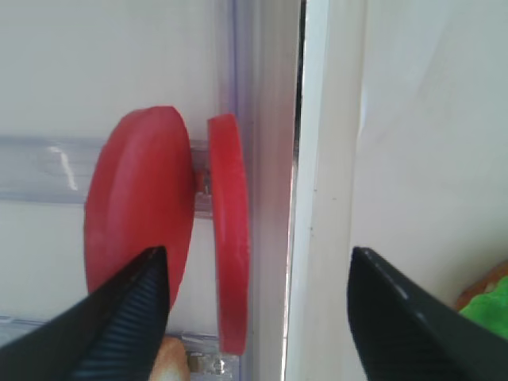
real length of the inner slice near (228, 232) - 0.08 m.
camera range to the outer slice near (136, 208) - 0.11 m.
